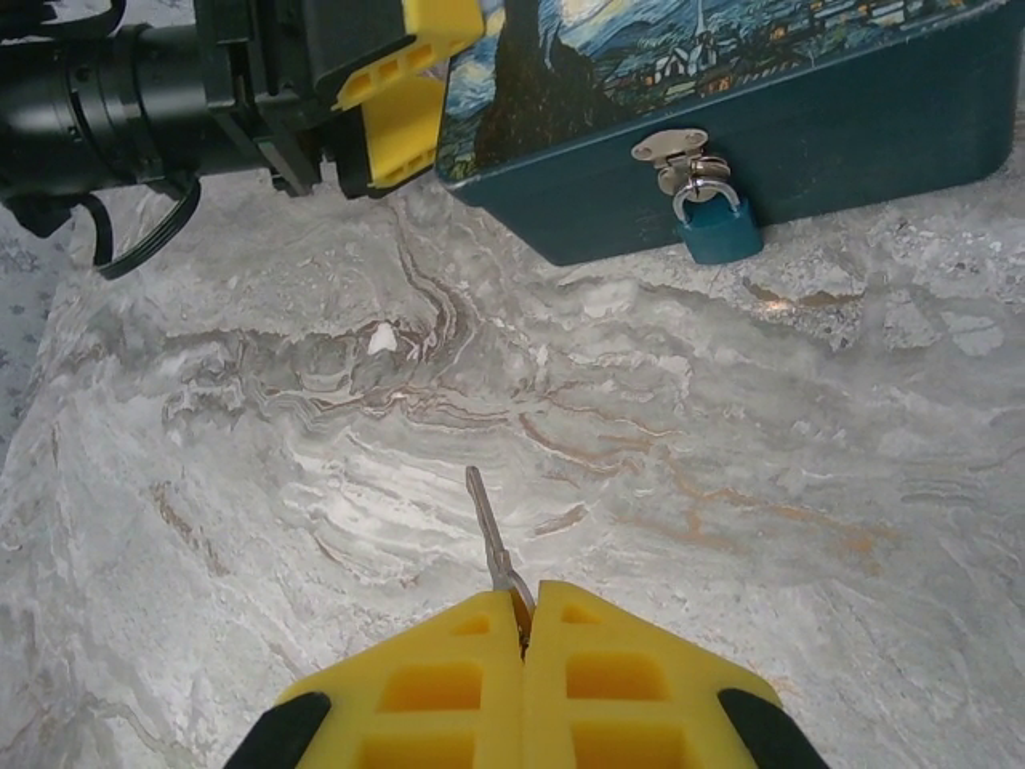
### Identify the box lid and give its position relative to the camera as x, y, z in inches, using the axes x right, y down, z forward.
(0.6, -4.1, 8.0)

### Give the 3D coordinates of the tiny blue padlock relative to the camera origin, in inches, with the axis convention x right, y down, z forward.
(2.8, -2.1, 8.6)

